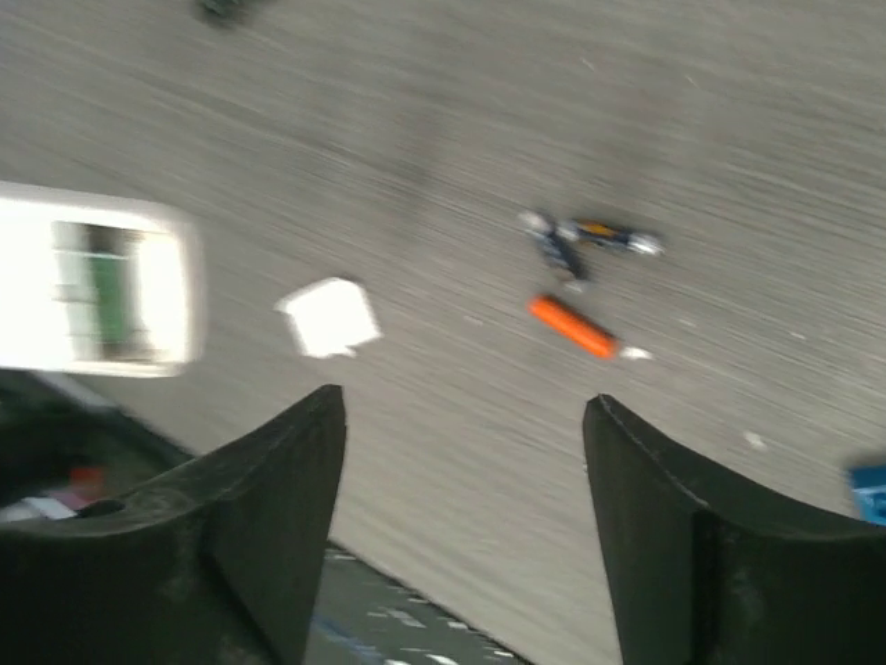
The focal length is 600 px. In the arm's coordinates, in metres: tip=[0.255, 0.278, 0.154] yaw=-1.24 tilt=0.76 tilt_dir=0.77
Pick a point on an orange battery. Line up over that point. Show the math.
Orange battery: at (559, 317)
Spot straight below the gripper: (586, 311)
Offset right in the image ≈ -0.010 m
Offset up in the image ≈ -0.003 m
Image right, in the arm's axes = (cos(yaw), sin(yaw)) = (cos(-1.24), sin(-1.24)) = (0.325, -0.946)
Image up, in the arm's axes = (-sin(yaw), cos(yaw)) = (0.946, 0.325)
Move = offset right × image right + offset up × image up = -0.010 × (0.325, -0.946) + (-0.003) × (0.946, 0.325) = (-0.006, 0.008) m
New position = tip + move = (0.255, 0.278) + (-0.006, 0.008) = (0.249, 0.286) m
Length of the move = √((-0.006)² + 0.008²) = 0.010 m
Lined up before moving (within 0.02 m)? 0.010 < 0.02, so yes
